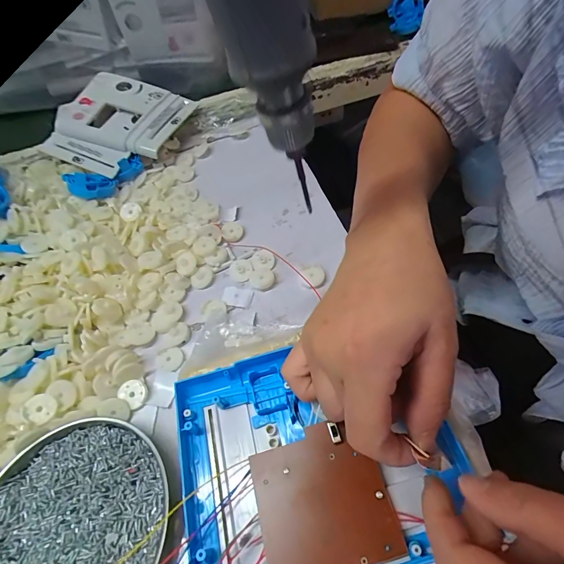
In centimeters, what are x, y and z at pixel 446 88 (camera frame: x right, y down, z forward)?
(12.5, -14.7, 26.8)

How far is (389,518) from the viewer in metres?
0.192

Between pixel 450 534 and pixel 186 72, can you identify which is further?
pixel 186 72

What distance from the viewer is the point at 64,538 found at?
231mm

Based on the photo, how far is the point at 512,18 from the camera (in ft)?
0.656

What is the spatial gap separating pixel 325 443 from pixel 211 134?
42.0cm

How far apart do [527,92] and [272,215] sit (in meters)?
0.241

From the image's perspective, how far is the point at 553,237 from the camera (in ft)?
0.652

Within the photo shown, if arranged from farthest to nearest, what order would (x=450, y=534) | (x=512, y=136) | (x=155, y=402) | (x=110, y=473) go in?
(x=155, y=402) > (x=110, y=473) > (x=512, y=136) > (x=450, y=534)

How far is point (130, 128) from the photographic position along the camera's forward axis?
0.450 m

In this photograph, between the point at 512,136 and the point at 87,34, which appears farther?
the point at 87,34

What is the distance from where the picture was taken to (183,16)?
1.611 ft

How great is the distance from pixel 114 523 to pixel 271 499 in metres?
0.113

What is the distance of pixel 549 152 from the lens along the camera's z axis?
19.6 cm

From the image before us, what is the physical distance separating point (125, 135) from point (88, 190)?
10.5 centimetres

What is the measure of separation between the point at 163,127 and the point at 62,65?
0.212m

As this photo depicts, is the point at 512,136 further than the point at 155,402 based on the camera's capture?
No

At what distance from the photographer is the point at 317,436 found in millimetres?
218

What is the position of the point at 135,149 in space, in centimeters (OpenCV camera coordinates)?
(-17.9, -16.2, 43.1)

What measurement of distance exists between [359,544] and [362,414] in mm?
80

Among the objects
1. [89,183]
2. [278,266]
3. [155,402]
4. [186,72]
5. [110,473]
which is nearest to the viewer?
[110,473]

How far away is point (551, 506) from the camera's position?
13.9 centimetres

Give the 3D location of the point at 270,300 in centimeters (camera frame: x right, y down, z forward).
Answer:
(-1.0, 1.7, 32.6)
